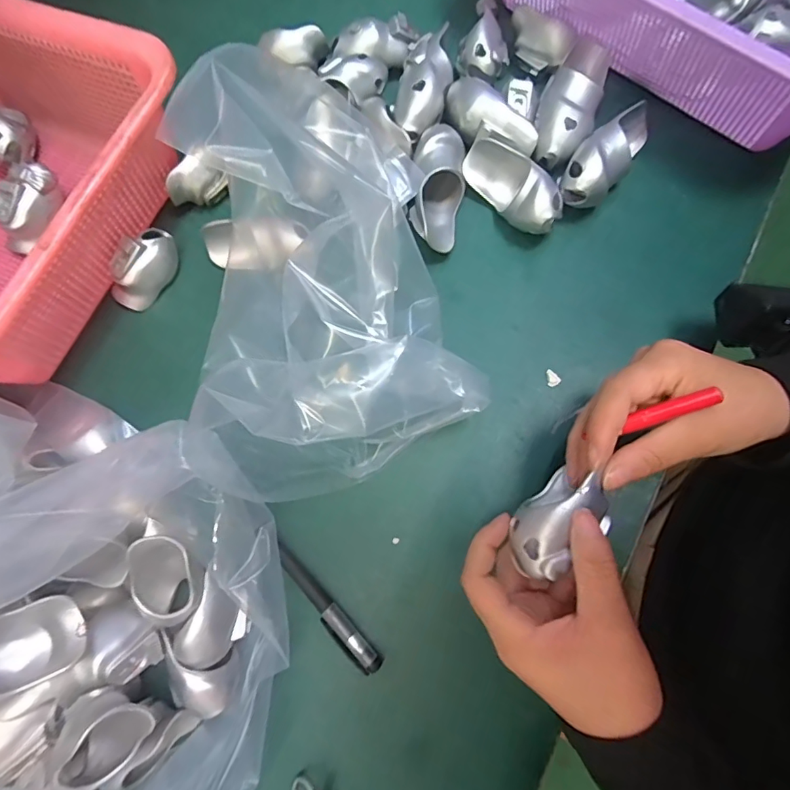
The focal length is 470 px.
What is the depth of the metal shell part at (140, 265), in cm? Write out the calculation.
Edges: (145, 230), (145, 310)
Physical size ≈ 5.6 cm
Size in the image = 310 - 230 = 80 px
Distance from the camera = focal length * physical size / size in the image = 470 * 5.6 / 80 = 32.9 cm
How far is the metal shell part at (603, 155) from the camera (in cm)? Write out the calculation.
Edges: (647, 103), (561, 196)
Physical size ≈ 9.0 cm
Size in the image = sqrt((647 - 561)^2 + (196 - 103)^2) = 127 px
Distance from the camera = focal length * physical size / size in the image = 470 * 9.0 / 127 = 33.3 cm
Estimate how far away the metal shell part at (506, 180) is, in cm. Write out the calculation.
Edges: (471, 146), (554, 222)
Physical size ≈ 7.9 cm
Size in the image = sqrt((554 - 471)^2 + (222 - 146)^2) = 113 px
Distance from the camera = focal length * physical size / size in the image = 470 * 7.9 / 113 = 32.9 cm
